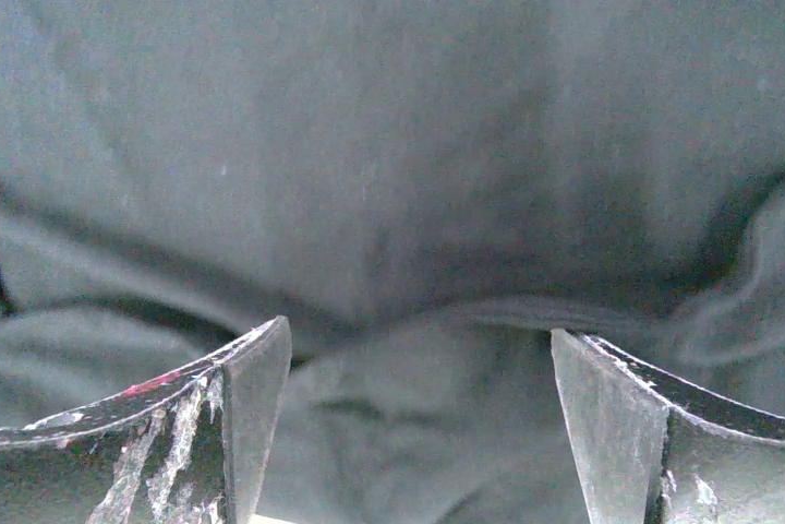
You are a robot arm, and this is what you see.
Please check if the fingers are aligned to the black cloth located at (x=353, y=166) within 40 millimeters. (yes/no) yes
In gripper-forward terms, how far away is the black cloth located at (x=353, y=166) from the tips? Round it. Close to 7 centimeters.
